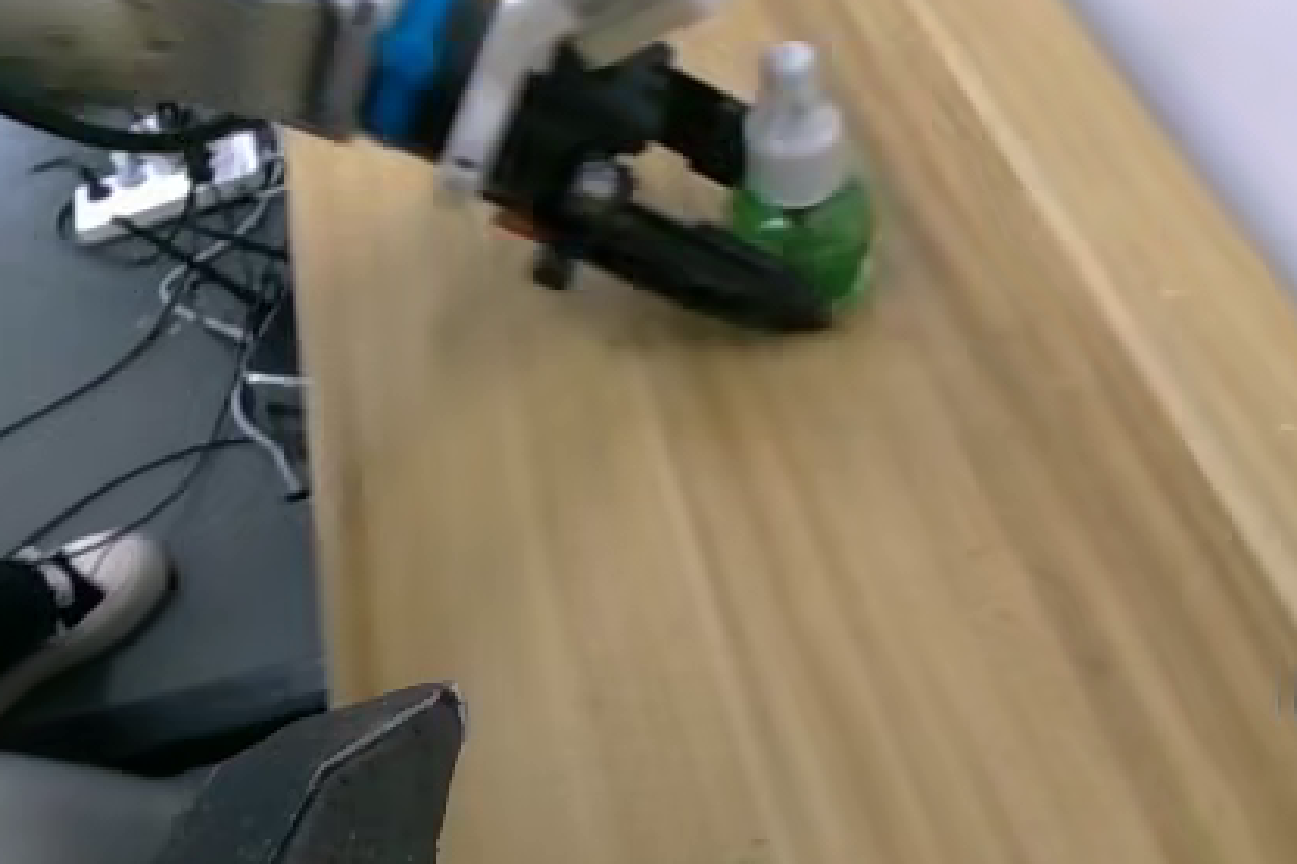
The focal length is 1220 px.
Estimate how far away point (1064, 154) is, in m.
0.42
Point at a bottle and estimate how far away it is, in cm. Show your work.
Location: (799, 207)
Endpoints: (801, 45), (801, 276)
Span in pixels = 276 - 45 = 231 px
True span ≈ 6.4 cm
Distance from the camera = focal length × true span / span in pixels = 1220 × 6.4 / 231 = 33.8 cm
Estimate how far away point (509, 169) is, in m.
0.32
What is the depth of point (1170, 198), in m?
0.41
